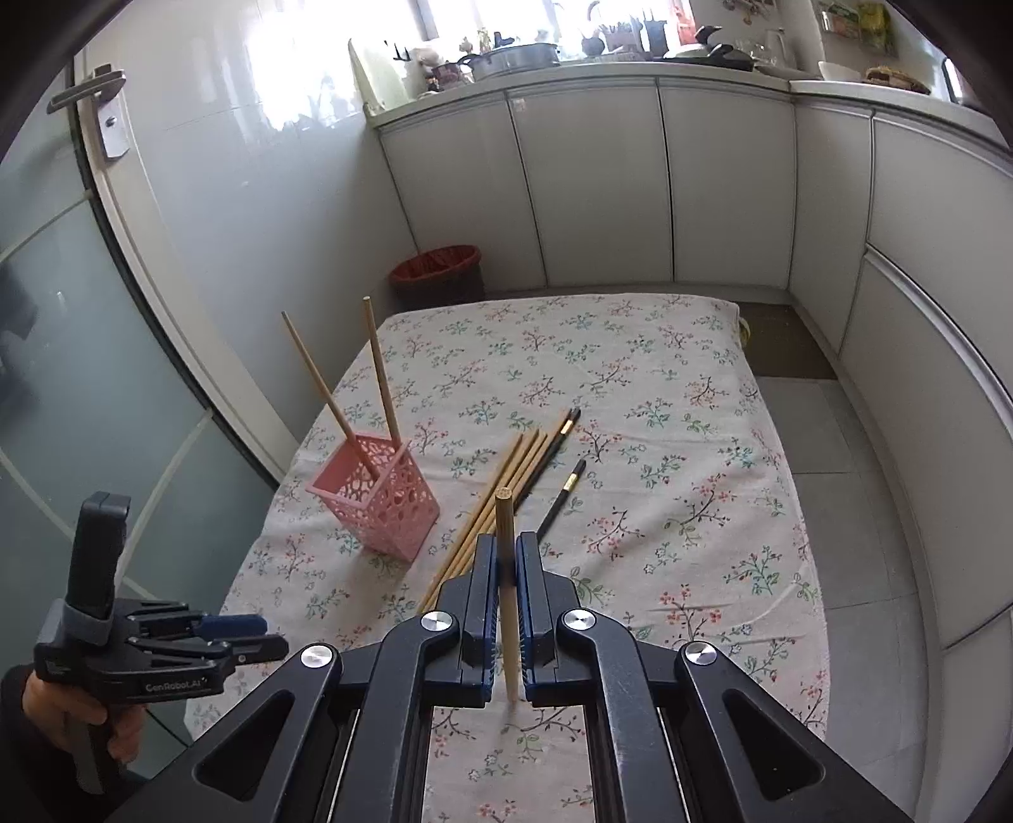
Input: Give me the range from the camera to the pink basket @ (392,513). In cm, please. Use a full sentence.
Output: The depth of the pink basket @ (392,513) is 32.1 centimeters.
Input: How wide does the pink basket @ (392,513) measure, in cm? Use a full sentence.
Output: For the pink basket @ (392,513), the width is 11.7 centimeters.
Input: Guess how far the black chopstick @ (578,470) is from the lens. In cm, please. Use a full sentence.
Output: In this image, the depth of the black chopstick @ (578,470) is roughly 38.5 centimeters.
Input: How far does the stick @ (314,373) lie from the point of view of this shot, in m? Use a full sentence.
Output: The estimated depth of the stick @ (314,373) from the camera is 0.315 meters.
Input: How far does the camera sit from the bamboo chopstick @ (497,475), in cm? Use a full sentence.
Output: The camera is separated from the bamboo chopstick @ (497,475) by 39.9 centimeters.
